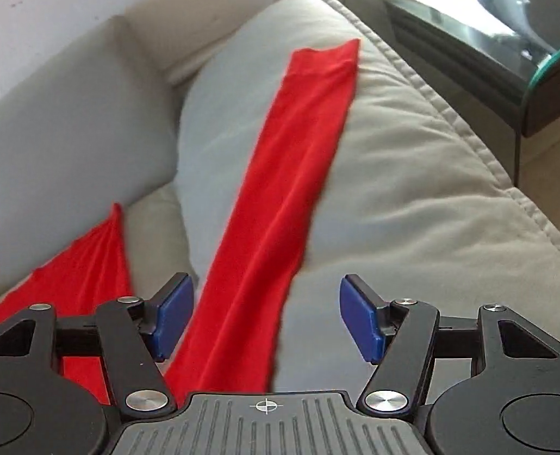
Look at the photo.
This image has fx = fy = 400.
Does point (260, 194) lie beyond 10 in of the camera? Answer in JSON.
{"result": true}
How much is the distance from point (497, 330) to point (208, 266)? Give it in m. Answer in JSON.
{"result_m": 0.355}
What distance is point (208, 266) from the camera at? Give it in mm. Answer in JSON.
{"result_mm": 412}
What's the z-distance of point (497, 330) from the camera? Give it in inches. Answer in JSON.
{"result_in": 3.1}
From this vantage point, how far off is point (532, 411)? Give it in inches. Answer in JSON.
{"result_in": 2.1}
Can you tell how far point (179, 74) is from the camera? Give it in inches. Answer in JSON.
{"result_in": 26.1}
